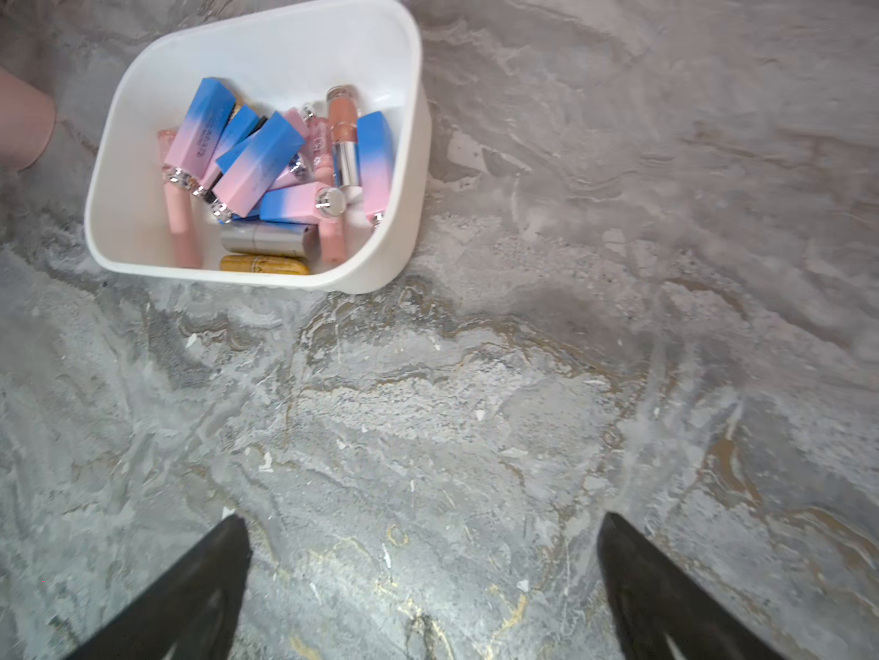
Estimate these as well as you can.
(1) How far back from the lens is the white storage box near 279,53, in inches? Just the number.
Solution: 10.6
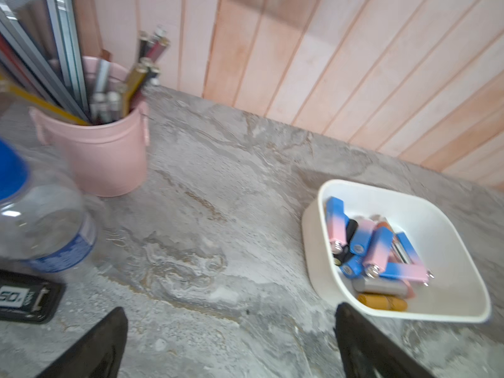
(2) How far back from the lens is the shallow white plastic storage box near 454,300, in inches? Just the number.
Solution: 11.6
